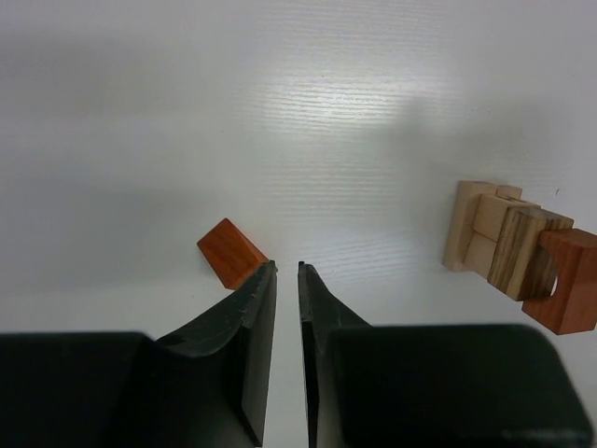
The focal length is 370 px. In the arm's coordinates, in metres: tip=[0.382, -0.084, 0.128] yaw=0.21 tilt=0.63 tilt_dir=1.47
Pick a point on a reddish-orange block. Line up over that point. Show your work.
Reddish-orange block: at (233, 257)
Going straight down, the gripper lands at: (255, 206)
Offset right in the image ≈ -0.018 m
Offset up in the image ≈ -0.030 m
Image right, in the arm's axes = (cos(yaw), sin(yaw)) = (cos(0.21), sin(0.21)) = (0.978, 0.208)
Image up, in the arm's axes = (-sin(yaw), cos(yaw)) = (-0.208, 0.978)
Move = offset right × image right + offset up × image up = -0.018 × (0.978, 0.208) + (-0.030) × (-0.208, 0.978) = (-0.011, -0.033) m
New position = tip + move = (0.382, -0.084) + (-0.011, -0.033) = (0.371, -0.117) m
Length of the move = √((-0.011)² + (-0.033)²) = 0.035 m
Lined up before moving (within 0.02 m)? 0.035 ≥ 0.02, so no
